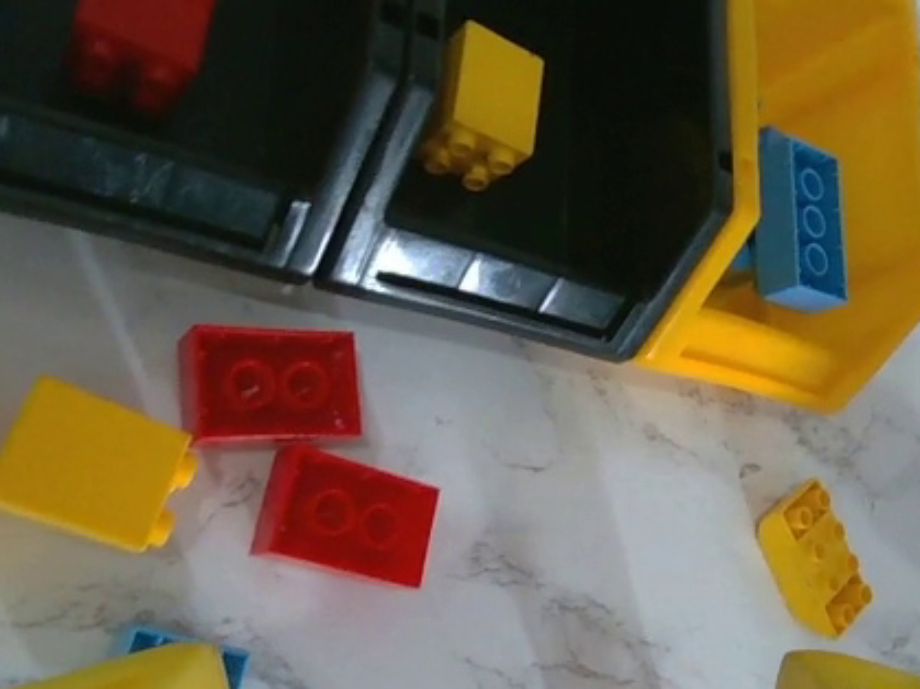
Question: If a tool sweeps the small square blue brick at 800,264 rightward in the camera image, does the small square blue brick at 800,264 get closer to the yellow brick at 93,470?
Answer: no

Question: Would a person facing the camera need to reach to their left to get the yellow bin at 826,38?
Answer: yes

Question: Is `depth(the yellow brick at 93,470) - depth(the small square blue brick at 800,264)` negative or positive?
Answer: negative

Question: Which side of the small square blue brick at 800,264, left or right from the camera's view, is farther from the red cube at 337,514 for a hand to reach in?
Answer: right

Question: If the photo were rotated 180 degrees, which side would the yellow brick at 93,470 end up on, left or right?
Answer: right

